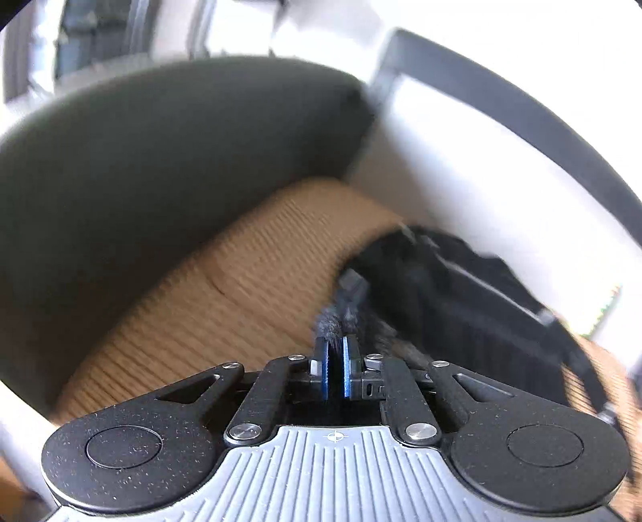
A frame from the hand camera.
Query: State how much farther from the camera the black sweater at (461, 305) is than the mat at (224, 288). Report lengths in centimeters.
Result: about 10.4cm
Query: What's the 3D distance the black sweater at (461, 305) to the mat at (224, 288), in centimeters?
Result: about 31.7cm
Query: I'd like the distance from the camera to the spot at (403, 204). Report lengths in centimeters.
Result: about 69.9cm
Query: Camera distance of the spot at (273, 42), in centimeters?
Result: about 68.7cm
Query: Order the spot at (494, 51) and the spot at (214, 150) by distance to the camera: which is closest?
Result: the spot at (214, 150)
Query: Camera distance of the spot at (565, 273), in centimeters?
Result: about 61.8cm
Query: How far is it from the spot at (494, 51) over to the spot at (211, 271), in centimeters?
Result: about 80.1cm
